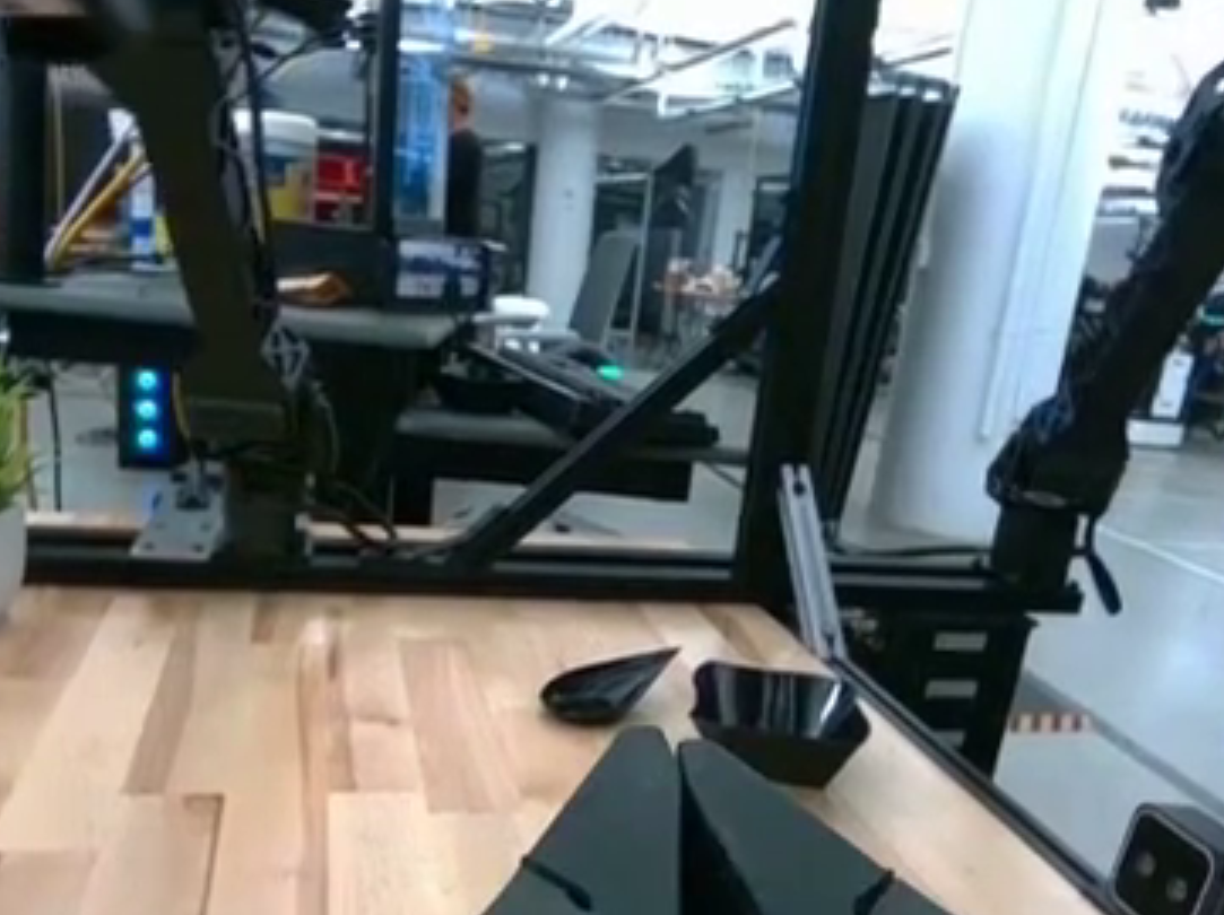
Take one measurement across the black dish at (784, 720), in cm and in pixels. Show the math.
Real size ~ 8.8 cm
Edge pixels: (694, 715), (866, 738)
Apparent size = sqrt((866 - 694)**2 + (738 - 715)**2) = 174 px
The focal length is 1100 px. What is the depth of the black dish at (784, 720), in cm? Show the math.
Depth = focal length * real size / apparent size = 1100 * 8.8 / 174 = 55.6 cm
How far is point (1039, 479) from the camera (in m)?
0.84
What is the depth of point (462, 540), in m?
0.79
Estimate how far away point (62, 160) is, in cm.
116.9
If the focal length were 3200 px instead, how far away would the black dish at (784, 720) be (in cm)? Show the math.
Depth = focal length * real size / apparent size = 3200 * 8.8 / 174 = 161.8 cm
